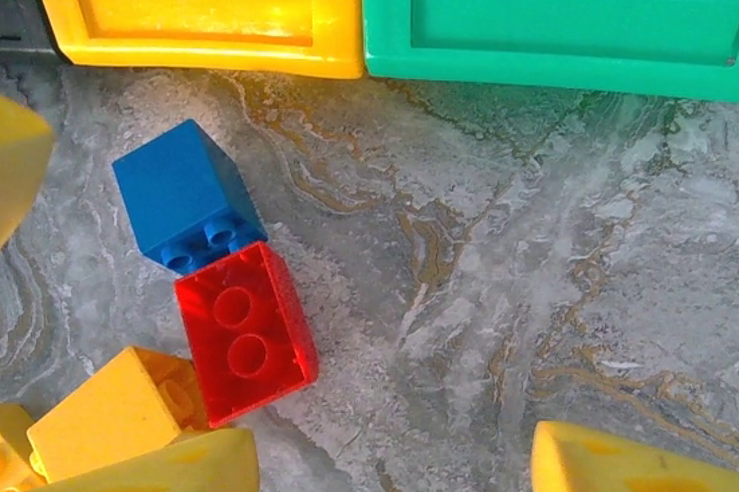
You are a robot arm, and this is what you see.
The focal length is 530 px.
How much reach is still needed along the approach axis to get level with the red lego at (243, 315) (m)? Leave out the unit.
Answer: 0.068
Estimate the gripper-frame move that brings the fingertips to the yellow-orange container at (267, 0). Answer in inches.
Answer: 1.6 left / 2.9 up / 4.7 forward
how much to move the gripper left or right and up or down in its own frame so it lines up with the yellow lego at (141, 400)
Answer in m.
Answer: 0.070 left / 0.027 down
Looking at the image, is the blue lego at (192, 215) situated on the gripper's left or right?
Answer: left
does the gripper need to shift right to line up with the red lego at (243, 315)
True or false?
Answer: False.
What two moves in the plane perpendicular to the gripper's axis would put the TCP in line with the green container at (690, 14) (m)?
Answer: 0.080 right / 0.070 up
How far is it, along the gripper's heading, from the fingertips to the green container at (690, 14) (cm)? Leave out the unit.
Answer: 8.4
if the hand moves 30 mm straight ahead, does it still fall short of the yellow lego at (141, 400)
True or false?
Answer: True.
